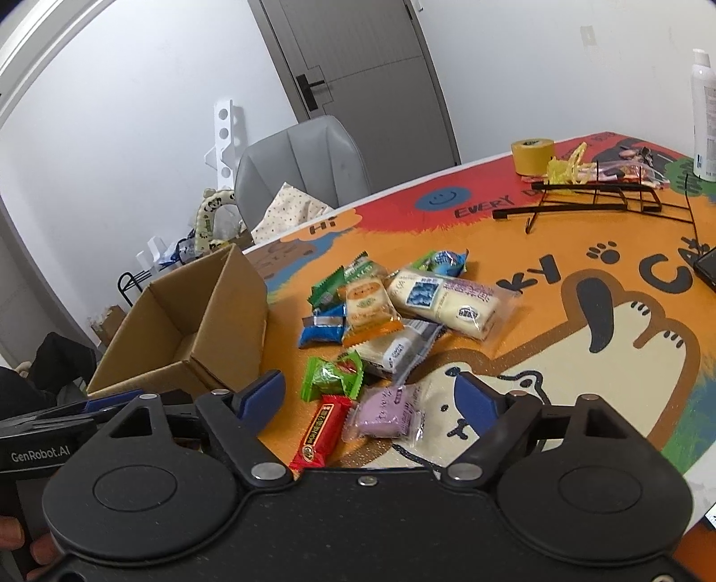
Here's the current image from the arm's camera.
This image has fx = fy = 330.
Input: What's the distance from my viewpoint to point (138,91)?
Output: about 1.42 m
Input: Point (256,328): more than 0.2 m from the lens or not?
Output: yes
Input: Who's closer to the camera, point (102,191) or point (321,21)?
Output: point (321,21)
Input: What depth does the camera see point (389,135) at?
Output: about 1.90 m
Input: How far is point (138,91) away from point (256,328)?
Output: about 2.14 m
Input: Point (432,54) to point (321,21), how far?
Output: about 0.69 m
